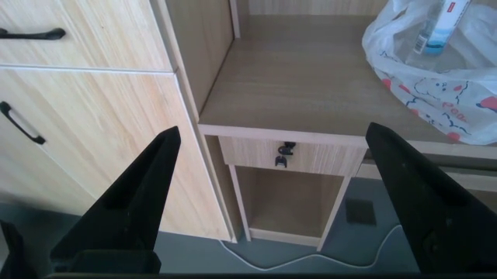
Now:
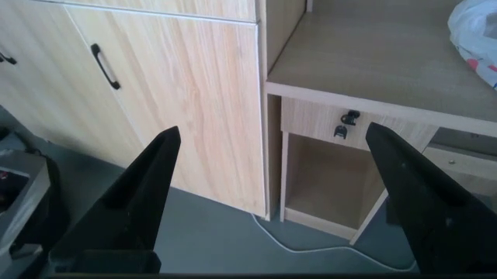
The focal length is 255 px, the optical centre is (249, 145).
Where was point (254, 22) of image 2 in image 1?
[171, 71]
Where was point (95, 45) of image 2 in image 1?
[4, 103]
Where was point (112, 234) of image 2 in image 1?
on the gripper
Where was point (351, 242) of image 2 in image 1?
[318, 249]
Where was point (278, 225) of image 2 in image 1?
[246, 245]
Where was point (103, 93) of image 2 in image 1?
[28, 148]
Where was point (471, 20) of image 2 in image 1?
[380, 42]
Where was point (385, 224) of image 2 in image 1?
[347, 224]
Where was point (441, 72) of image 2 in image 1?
[363, 92]
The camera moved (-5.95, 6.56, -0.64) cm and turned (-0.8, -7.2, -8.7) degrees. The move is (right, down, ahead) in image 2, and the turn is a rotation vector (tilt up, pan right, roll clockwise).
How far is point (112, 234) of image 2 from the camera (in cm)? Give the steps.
Match in image 1: it moves with the camera, so can't triangulate
Depth ~ 7.7 cm
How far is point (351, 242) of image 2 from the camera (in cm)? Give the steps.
Match in image 1: (318, 249)
Lens distortion: small
Without the rotation = (318, 249) rotated by (0.8, 7.2, 8.7) degrees = (336, 261)
Shift in y = 261 - 242 = 19 px
Pixels from centre = 261 - 145 = 116 px
Depth = (focal length * move down - pixels from centre * move ahead) / shift = (255 * 6.56 - 116 * (-0.64)) / 19 = (1672.8 - (-74.24)) / 19 = 1747.04 / 19 = 91.9 cm
